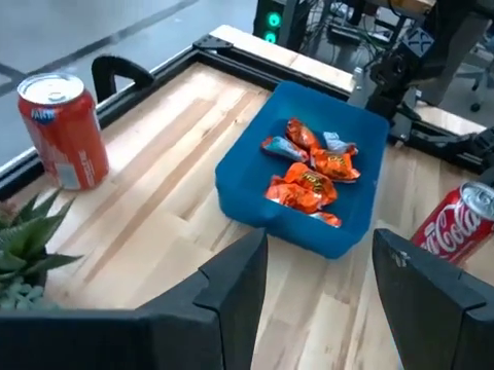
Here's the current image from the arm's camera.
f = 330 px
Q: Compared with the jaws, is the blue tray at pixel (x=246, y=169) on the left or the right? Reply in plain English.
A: From the hand's current position, the blue tray at pixel (x=246, y=169) is to the left.
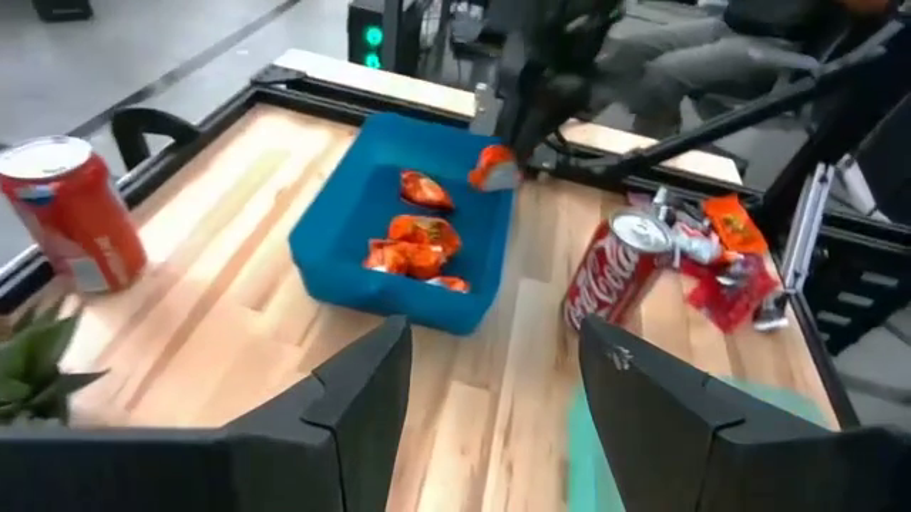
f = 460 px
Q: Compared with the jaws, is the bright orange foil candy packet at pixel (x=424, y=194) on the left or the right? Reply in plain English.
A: From the hand's current position, the bright orange foil candy packet at pixel (x=424, y=194) is to the left.
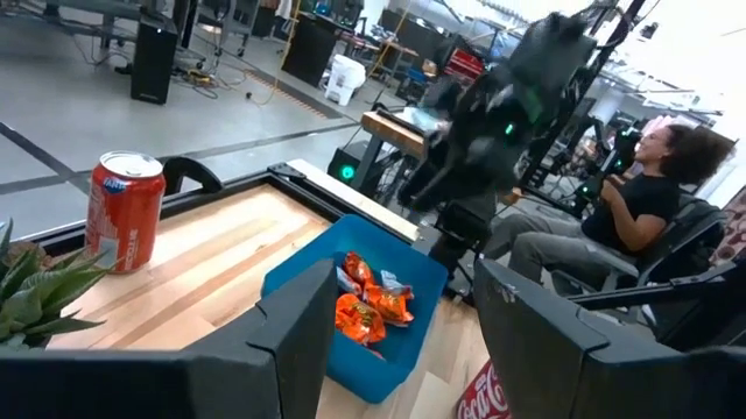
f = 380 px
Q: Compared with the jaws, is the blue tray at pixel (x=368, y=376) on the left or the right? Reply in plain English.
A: From the hand's current position, the blue tray at pixel (x=368, y=376) is to the left.
